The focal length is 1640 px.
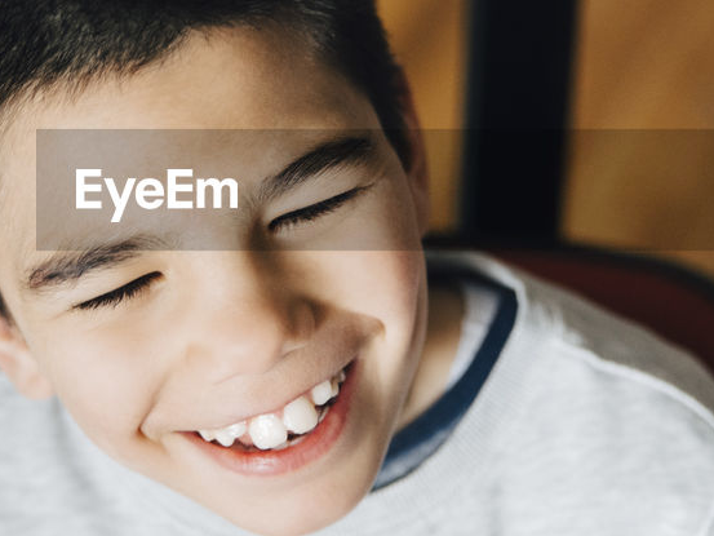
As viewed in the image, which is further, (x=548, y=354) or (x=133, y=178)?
(x=548, y=354)

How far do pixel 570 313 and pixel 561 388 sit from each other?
4cm

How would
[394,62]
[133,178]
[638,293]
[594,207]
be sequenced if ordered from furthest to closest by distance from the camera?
[594,207], [638,293], [394,62], [133,178]

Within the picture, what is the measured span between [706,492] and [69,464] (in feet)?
0.99

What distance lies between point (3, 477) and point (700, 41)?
1502 mm

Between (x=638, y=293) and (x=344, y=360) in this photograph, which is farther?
(x=638, y=293)

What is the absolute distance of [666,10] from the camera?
7.07 feet

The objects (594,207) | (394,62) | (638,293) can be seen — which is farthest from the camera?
(594,207)

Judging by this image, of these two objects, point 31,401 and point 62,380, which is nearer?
point 62,380

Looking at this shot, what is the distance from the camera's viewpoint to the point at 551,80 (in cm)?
91

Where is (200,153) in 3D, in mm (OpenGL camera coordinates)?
(-57, 42, -598)

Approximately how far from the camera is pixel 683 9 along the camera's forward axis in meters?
2.16

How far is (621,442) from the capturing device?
0.74 m

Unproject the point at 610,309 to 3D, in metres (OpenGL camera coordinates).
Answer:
(0.13, -0.02, -0.85)

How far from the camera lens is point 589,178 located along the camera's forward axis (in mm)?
1931

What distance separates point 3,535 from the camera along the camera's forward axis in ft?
2.61

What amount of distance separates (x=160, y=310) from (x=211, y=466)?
8cm

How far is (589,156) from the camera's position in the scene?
6.42ft

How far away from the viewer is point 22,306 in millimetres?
671

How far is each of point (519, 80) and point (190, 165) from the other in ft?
1.17

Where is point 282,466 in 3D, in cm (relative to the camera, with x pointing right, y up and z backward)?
(-3, -8, -67)

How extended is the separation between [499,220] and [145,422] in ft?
1.15

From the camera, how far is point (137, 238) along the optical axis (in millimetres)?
612
